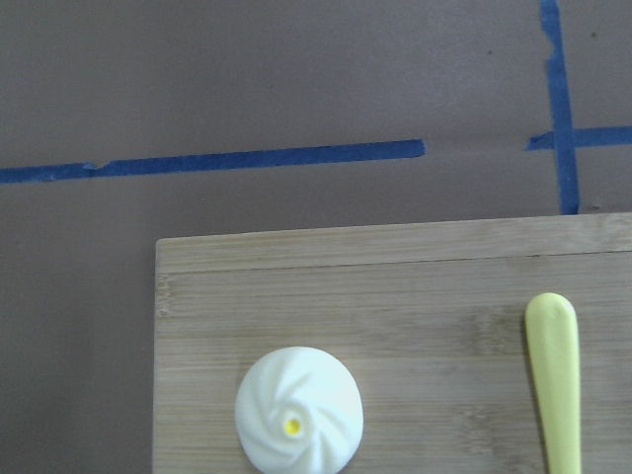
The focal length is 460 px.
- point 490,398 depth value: 213 millimetres
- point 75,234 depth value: 272 millimetres
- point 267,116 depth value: 266 millimetres
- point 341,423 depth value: 195 millimetres
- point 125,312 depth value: 261 millimetres
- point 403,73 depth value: 258 millimetres
